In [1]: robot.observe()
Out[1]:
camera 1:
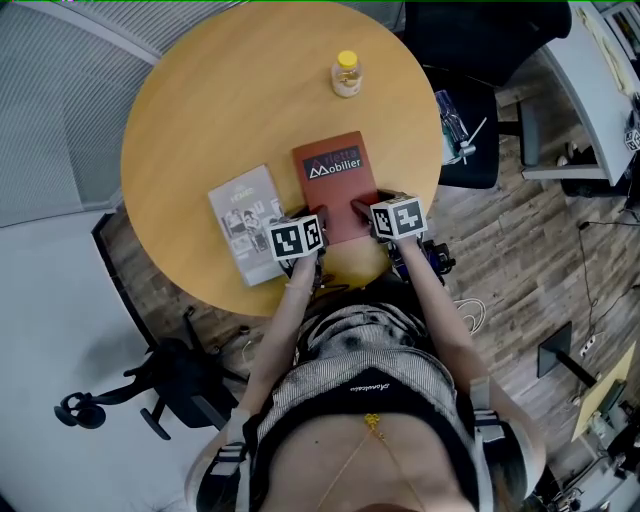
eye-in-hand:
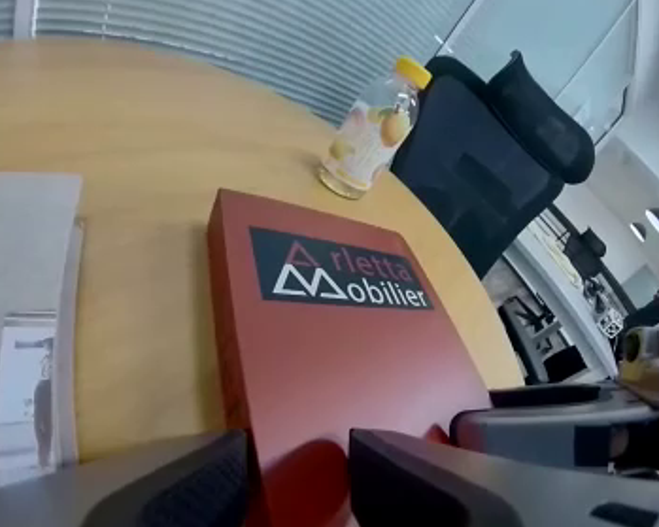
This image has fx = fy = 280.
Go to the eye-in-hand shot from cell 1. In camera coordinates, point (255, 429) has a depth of 4.0 in.
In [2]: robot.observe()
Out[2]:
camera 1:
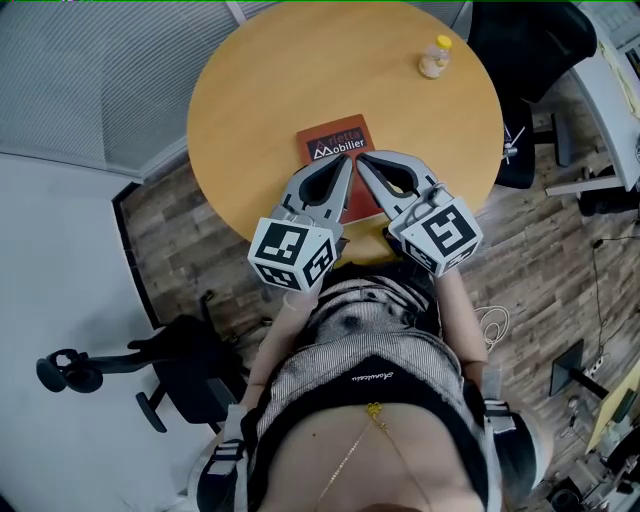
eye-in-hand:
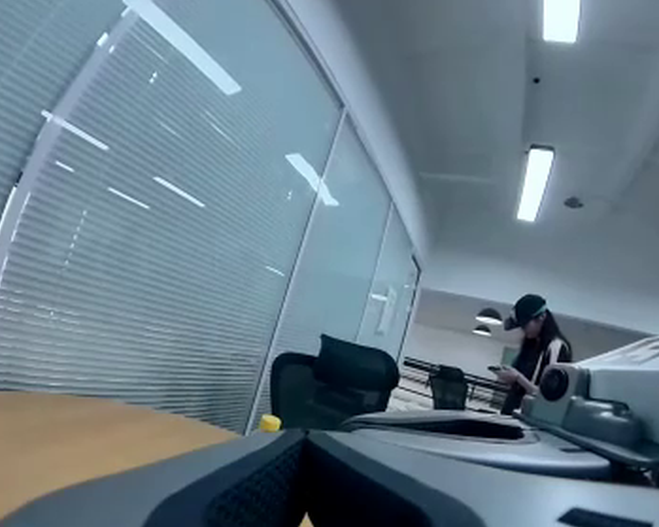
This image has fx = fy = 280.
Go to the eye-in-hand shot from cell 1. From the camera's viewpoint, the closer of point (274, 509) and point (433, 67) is point (274, 509).
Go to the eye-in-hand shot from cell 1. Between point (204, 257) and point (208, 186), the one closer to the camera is point (204, 257).
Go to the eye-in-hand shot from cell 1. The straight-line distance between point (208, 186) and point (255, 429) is 7.9 in.
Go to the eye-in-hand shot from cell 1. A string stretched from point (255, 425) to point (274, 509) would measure 1.4 in.
